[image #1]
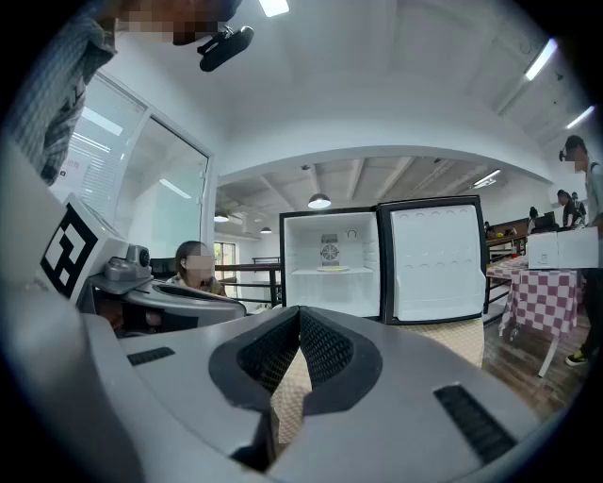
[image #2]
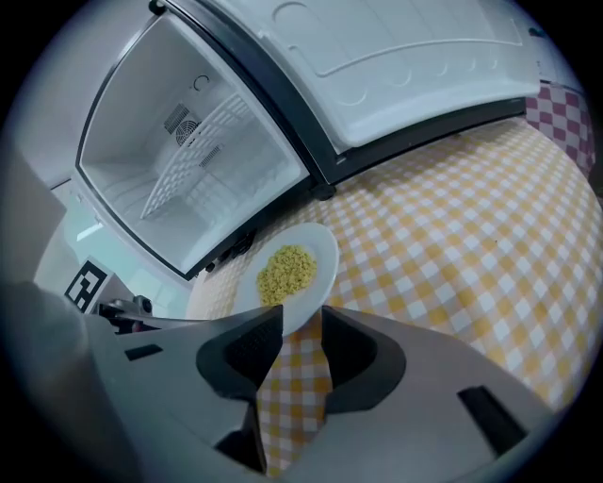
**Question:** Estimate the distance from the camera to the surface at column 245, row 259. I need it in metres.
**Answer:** 0.27 m

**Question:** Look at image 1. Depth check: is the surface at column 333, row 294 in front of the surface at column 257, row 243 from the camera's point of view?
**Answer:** yes

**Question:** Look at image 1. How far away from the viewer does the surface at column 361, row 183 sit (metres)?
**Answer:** 3.91 m

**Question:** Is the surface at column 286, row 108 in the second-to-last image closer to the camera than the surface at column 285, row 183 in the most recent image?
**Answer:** no

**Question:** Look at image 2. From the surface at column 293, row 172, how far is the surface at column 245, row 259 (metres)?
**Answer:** 0.19 m

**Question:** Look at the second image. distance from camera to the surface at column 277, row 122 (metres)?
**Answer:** 0.16 m

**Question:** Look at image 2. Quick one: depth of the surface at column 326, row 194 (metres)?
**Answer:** 0.22 m

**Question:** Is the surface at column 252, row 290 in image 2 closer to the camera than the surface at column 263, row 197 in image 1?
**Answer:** yes

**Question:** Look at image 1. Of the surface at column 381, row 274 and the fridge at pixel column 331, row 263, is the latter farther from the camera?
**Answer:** yes

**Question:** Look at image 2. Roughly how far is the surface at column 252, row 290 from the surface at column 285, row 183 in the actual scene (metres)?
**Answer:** 0.17 m

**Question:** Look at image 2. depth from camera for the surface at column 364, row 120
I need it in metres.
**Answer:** 0.12 m

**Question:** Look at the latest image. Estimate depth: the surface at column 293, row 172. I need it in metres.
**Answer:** 0.23 m

